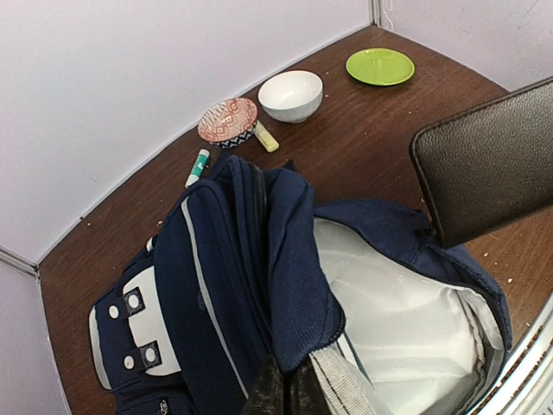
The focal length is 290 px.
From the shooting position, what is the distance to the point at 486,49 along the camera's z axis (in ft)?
1.65

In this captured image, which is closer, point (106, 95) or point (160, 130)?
point (106, 95)

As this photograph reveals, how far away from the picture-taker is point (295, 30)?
2.024 feet

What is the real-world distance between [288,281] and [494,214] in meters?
0.18

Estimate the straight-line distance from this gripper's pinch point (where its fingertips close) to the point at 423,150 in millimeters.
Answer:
173

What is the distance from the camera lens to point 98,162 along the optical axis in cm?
54.3

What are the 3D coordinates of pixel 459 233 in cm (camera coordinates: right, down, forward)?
(13.7, 1.3, 19.9)

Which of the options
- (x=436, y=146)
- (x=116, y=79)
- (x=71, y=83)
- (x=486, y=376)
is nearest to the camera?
(x=436, y=146)

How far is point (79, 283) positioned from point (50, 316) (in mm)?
115

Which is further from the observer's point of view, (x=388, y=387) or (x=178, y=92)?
(x=178, y=92)

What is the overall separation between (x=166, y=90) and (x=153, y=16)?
0.16 m

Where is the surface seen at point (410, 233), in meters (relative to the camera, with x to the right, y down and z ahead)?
(0.116, 0.015, 0.248)

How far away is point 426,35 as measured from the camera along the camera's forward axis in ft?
2.06

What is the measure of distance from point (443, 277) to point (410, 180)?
233 mm

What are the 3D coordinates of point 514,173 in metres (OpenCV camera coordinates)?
(0.174, -0.033, 0.170)

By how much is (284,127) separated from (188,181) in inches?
8.15

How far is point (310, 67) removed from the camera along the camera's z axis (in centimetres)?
62.7

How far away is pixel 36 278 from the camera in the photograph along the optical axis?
52.3cm

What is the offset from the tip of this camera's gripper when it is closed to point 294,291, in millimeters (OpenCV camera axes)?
(2, -28, 3)

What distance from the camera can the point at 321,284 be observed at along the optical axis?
99 mm

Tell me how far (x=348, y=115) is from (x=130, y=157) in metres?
0.48

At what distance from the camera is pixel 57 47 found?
1.126 ft

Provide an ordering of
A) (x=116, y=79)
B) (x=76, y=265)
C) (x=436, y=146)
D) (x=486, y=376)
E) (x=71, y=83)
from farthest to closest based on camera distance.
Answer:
(x=76, y=265) → (x=116, y=79) → (x=71, y=83) → (x=486, y=376) → (x=436, y=146)

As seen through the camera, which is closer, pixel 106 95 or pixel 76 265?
pixel 106 95

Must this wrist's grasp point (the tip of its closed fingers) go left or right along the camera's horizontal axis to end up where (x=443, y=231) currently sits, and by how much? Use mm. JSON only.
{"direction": "right", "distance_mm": 125}

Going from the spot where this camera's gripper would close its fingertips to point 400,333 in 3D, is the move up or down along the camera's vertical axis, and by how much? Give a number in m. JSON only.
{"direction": "down", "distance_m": 0.069}

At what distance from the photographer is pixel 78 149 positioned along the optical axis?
49.2cm
